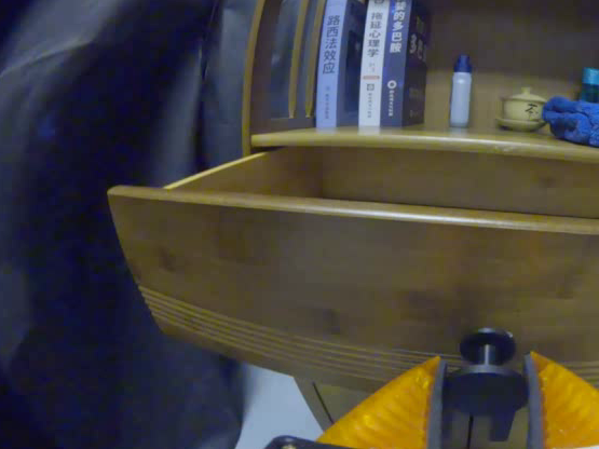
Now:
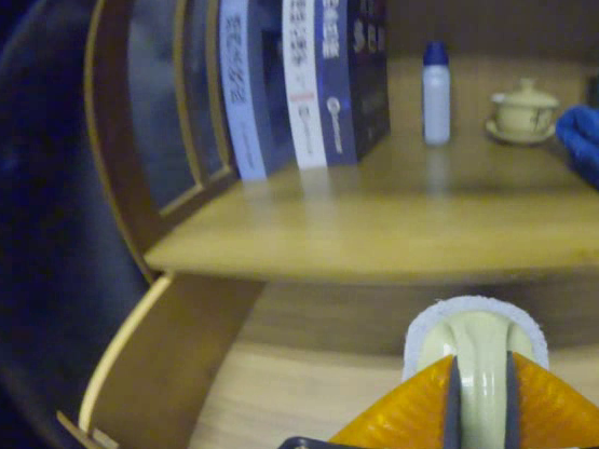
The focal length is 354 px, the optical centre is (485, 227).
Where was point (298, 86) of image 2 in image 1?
[369, 70]
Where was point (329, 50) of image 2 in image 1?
[394, 48]
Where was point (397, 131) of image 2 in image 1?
[429, 120]
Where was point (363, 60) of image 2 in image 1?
[413, 62]
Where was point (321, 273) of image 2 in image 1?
[380, 140]
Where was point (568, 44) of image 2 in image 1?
[561, 67]
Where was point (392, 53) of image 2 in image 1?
[431, 66]
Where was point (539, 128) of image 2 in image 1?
[532, 117]
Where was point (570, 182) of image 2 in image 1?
[547, 138]
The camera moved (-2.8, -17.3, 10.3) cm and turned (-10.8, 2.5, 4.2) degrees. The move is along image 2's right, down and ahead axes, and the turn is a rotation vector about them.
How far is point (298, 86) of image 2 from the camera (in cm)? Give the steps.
In image 1: (369, 70)
Lens distortion: too large to triangulate
Estimated depth: about 28.5 cm
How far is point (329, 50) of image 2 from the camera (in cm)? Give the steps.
In image 1: (394, 48)
Lens distortion: too large to triangulate
Estimated depth: about 27.0 cm
